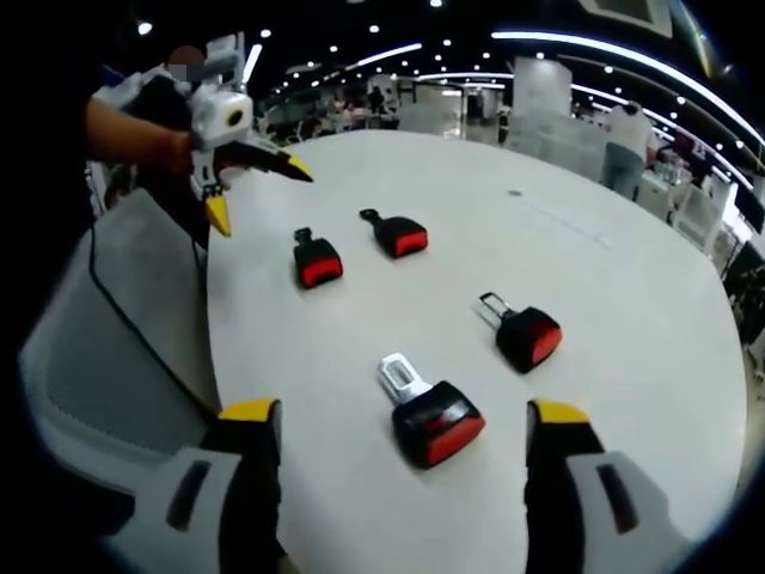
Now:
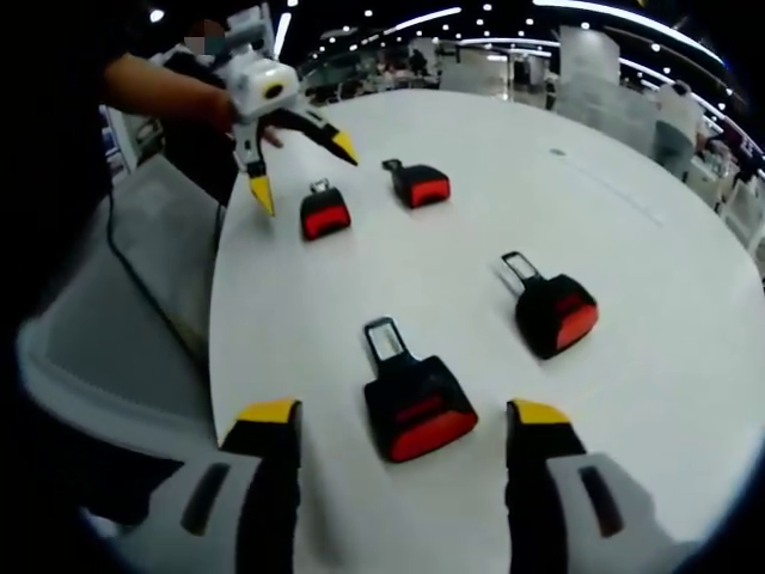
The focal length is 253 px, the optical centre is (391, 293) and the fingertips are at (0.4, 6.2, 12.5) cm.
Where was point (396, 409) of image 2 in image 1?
[424, 424]
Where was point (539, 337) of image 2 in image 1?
[518, 357]
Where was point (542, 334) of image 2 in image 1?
[520, 354]
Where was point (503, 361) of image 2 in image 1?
[492, 379]
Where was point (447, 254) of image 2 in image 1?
[432, 297]
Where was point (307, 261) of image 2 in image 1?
[308, 308]
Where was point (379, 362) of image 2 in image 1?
[397, 392]
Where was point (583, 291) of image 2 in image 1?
[549, 318]
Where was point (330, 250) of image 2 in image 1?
[328, 298]
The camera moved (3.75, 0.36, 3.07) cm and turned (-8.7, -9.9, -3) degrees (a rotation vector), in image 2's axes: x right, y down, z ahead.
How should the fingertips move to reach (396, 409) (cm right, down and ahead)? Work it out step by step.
Match in image 1: (424, 424)
Lens distortion: small
With the camera's turn undone = (424, 424) rotated by (8.7, 9.9, 3) degrees = (460, 385)
Parallax in x = 460 − 396 = 64 px
Pixels from centre = 460 − 391 = 69 px
Depth = (focal length × move right − pixels from centre × move ahead) ÷ parallax = (253 × 3.75 − 69 × 3.07) ÷ 64 = (948.75 − 211.83) ÷ 64 = 736.92 ÷ 64 = 11.5 cm
Right of the camera ≈ 0.3 cm
Down from the camera ≈ 5.7 cm
Offset = (right, down, depth) − fingertips = (0.3, 5.7, 11.5) − (0.4, 6.2, 12.5) = (-0.1, -0.5, -1.0) cm
Between the fingers? yes
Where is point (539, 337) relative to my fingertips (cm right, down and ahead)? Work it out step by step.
Match in image 1: (518, 357)
Lens distortion: too large to triangulate
Depth ≈ 13.5 cm
Right of the camera ≈ 9.1 cm
Down from the camera ≈ 2.7 cm
Offset = (right, down, depth) − fingertips = (9.1, 2.7, 13.5) − (0.4, 6.2, 12.5) = (8.7, -3.5, 1.0) cm
Between the fingers? no
